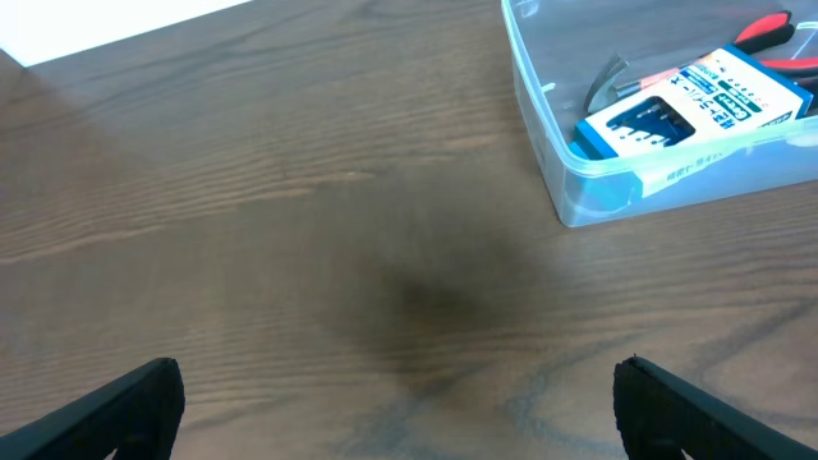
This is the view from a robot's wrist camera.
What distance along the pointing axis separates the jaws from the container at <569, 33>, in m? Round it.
0.39 metres
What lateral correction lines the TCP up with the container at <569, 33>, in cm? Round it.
Right: 16 centimetres
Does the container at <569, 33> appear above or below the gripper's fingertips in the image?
Above
